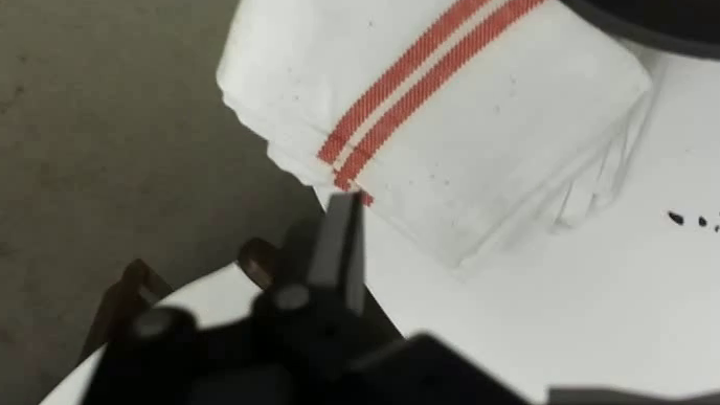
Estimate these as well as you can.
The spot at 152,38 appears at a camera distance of 1.216 m.
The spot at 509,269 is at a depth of 0.466 m.
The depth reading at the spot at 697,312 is 0.464 m.
